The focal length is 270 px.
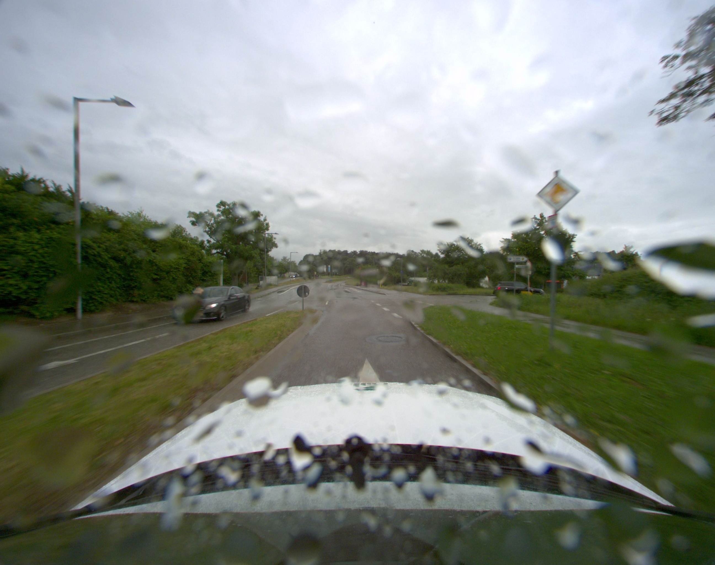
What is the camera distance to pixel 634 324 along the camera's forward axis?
7133 millimetres

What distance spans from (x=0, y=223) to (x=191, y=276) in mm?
9453

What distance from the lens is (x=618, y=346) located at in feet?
15.0

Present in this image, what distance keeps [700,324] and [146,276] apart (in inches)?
787

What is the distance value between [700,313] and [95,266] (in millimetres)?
19624

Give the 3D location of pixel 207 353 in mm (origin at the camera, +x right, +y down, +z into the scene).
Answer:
(-2925, 1348, 5034)

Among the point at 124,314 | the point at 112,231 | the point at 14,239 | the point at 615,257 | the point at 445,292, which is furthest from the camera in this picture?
the point at 615,257

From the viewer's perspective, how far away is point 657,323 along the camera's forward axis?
22.0ft

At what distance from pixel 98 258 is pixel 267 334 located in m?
9.19

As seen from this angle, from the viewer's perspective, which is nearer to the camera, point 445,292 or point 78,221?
point 78,221

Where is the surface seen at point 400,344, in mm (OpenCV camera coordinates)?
(922, 1505, 6427)

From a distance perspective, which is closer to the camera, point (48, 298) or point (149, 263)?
point (48, 298)

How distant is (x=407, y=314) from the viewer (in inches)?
489

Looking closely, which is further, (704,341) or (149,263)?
(149,263)

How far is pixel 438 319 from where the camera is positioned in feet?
28.6

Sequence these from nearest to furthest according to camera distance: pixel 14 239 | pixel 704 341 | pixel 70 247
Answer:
pixel 704 341
pixel 14 239
pixel 70 247

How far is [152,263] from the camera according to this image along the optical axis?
539 inches

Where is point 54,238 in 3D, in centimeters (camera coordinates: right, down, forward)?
(-1076, -147, 934)

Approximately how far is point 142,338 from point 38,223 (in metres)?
6.25

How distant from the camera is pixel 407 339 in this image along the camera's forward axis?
22.9 feet

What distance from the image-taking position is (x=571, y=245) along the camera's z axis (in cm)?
3080

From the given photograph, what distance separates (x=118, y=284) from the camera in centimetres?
1183

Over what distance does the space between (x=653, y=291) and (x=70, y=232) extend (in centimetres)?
2142
